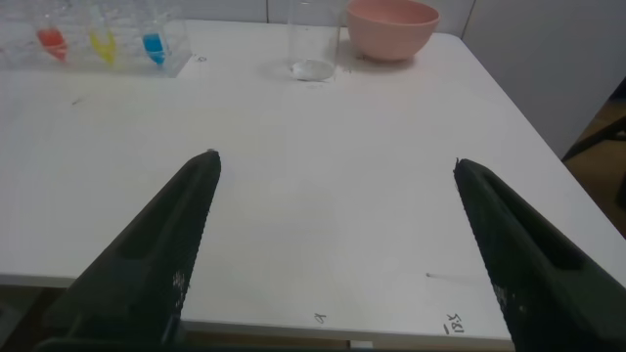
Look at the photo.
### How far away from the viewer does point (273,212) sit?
From the viewpoint of this photo, point (273,212) is 28.0 cm away.

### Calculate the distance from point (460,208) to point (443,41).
The distance separating point (460,208) and point (443,41) is roughly 44.5 cm.

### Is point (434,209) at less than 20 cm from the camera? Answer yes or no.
No.

